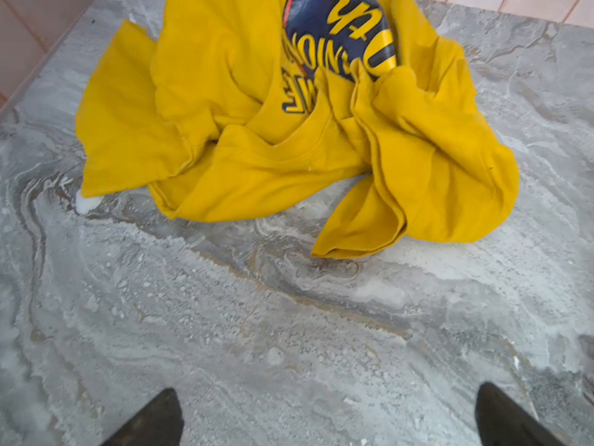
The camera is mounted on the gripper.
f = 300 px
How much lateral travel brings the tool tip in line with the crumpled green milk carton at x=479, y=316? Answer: I don't see a crumpled green milk carton.
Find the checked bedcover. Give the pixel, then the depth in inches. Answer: This photo doesn't show any checked bedcover.
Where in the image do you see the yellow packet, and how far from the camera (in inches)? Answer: No yellow packet in view, so I can't say.
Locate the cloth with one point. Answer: x=261, y=142
